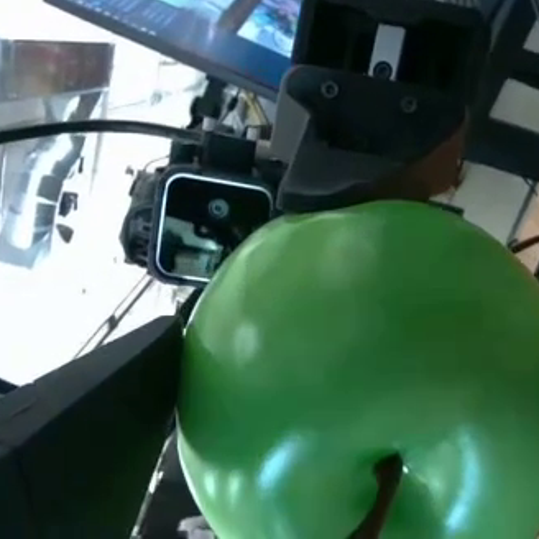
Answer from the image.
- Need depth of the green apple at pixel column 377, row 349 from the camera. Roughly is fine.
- The green apple at pixel column 377, row 349 sits about 9 centimetres away.
